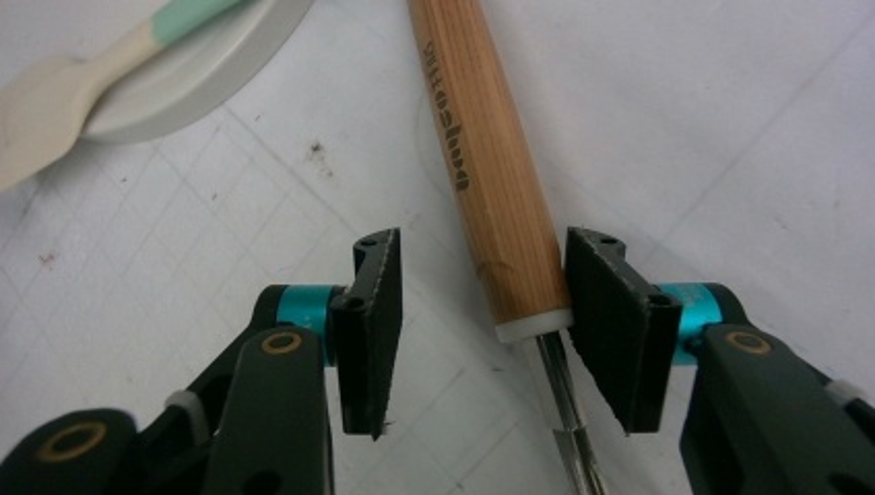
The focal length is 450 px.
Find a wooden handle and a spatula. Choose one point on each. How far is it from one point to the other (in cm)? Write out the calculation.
Wooden handle: at (494, 176), depth ~ 10.6 cm
Spatula: at (46, 100), depth ~ 16.0 cm
Gap across the image ~ 15.8 cm
Depth gap = 16.0 - 10.6 = 5.4 cm
Total distance = sqrt(gap across the image**2 + depth gap**2) = sqrt(15.8**2 + 5.4**2) = 16.7 cm
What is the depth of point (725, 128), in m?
0.10
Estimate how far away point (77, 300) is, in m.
0.18
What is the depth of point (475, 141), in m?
0.11
